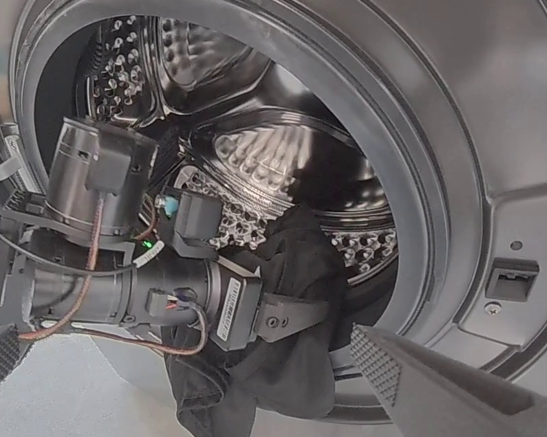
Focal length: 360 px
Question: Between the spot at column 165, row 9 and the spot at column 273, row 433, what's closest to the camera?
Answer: the spot at column 165, row 9

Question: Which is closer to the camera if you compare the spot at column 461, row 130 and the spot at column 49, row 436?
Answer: the spot at column 461, row 130

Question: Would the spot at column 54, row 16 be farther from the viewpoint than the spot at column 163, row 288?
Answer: no

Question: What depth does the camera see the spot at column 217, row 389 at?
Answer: 27.0 cm

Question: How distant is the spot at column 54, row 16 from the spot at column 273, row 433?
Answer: 47.2 cm

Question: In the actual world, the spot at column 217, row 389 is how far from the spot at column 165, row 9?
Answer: 26.4 cm

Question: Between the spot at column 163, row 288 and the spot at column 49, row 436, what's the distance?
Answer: 59.3 cm

